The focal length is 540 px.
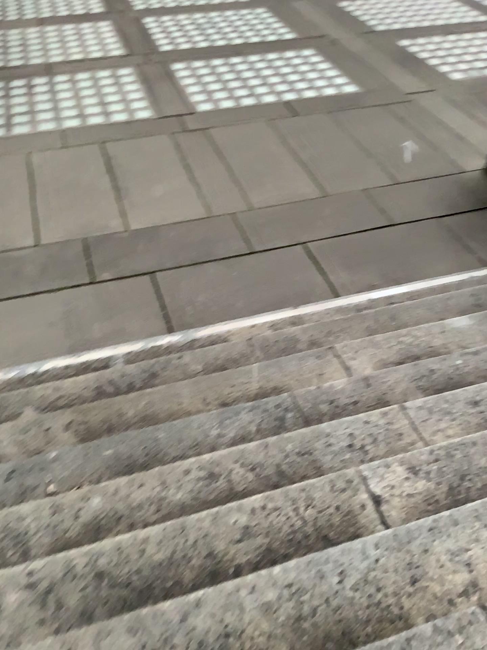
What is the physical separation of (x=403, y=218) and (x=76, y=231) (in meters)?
2.96

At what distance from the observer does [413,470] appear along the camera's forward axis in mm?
2084

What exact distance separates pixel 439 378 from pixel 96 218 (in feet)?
10.8

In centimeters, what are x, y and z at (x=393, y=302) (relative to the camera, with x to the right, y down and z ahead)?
(107, -11, 380)

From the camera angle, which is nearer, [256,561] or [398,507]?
[256,561]

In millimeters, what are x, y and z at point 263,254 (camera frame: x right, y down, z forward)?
(179, -537, 4496)

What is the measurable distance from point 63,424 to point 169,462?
74 cm

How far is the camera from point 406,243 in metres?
4.64

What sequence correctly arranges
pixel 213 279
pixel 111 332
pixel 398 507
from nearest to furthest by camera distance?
pixel 398 507 → pixel 111 332 → pixel 213 279

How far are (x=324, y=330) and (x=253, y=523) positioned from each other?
1754 mm

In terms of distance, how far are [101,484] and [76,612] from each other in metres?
0.54

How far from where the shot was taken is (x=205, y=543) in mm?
1845

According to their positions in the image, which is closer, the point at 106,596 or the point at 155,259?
the point at 106,596

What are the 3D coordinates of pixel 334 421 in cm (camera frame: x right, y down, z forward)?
(43, 48, 248)

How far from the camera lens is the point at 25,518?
82.3 inches

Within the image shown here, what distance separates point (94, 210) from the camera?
4.88 metres

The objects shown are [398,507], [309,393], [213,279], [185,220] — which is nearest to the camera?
[398,507]

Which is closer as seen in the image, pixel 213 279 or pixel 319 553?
pixel 319 553

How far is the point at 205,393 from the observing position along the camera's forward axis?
9.50 ft

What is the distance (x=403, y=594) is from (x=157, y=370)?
1.95 metres

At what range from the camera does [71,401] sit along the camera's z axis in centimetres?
296

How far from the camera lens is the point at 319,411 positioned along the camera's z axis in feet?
8.65

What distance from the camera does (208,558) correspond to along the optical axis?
5.94ft
